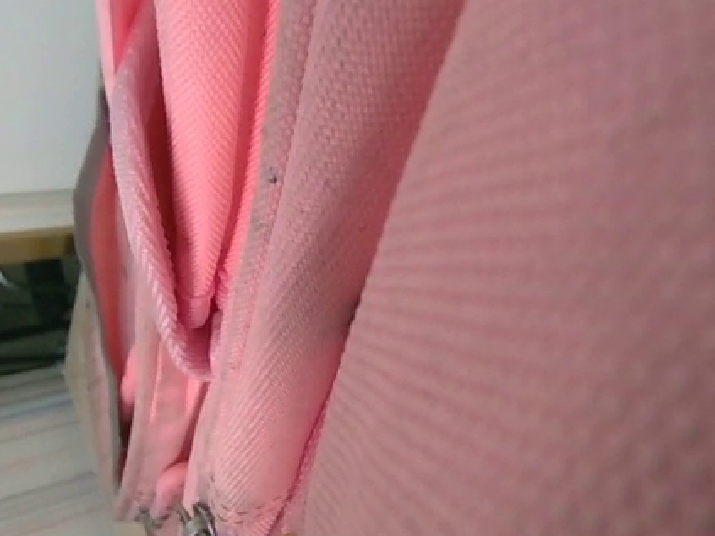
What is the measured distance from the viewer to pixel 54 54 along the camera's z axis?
0.485 meters

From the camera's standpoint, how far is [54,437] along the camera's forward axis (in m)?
0.800

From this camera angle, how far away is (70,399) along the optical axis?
2.720ft

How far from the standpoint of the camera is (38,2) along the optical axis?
443mm

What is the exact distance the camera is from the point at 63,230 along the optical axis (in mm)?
680

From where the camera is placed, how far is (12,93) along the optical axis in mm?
498

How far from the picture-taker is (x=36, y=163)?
22.62 inches

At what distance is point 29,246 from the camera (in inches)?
26.64
